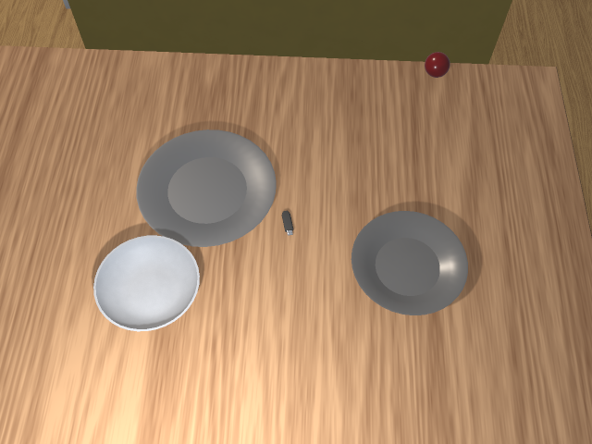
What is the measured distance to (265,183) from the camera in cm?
100.3

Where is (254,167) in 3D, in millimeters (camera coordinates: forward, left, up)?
(1020, 65, 85)

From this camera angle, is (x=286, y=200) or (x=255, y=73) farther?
(x=255, y=73)

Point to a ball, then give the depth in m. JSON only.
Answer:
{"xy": [437, 65], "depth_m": 1.097}

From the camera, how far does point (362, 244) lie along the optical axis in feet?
3.108

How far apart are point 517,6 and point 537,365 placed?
1.618 m

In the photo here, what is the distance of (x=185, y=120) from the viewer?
3.539 feet

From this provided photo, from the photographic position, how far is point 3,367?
2.851ft

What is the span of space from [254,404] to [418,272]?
29.9 centimetres

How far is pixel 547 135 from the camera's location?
107.0 cm

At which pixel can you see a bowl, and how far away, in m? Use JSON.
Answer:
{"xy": [146, 283], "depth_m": 0.927}

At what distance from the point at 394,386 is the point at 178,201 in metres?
0.421

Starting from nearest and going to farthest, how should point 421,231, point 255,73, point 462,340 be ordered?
point 462,340 < point 421,231 < point 255,73

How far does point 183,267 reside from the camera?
931 millimetres

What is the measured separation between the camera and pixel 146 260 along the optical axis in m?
0.942

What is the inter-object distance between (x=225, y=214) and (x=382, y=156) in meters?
0.270

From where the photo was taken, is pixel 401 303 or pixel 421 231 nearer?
pixel 401 303

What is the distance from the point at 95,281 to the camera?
0.898 m

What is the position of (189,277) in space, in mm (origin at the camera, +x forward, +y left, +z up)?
(921, 151, -78)
